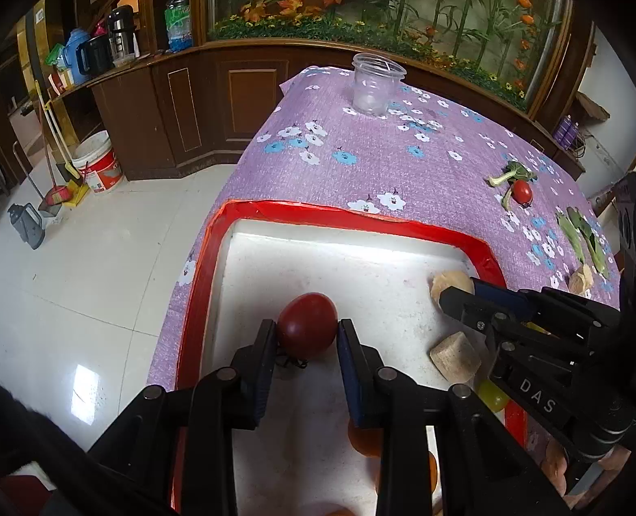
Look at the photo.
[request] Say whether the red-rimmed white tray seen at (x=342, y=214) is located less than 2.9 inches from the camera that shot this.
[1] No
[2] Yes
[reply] [1] No
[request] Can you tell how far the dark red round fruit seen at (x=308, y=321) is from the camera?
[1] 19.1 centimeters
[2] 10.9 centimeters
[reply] [2] 10.9 centimeters
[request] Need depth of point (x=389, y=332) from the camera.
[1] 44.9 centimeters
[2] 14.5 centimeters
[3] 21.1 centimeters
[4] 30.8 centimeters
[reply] [2] 14.5 centimeters
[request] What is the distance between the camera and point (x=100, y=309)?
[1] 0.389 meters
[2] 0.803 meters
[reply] [2] 0.803 meters
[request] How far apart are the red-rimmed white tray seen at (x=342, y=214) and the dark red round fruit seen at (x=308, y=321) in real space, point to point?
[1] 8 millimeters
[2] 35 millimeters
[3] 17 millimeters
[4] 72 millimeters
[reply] [4] 72 millimeters
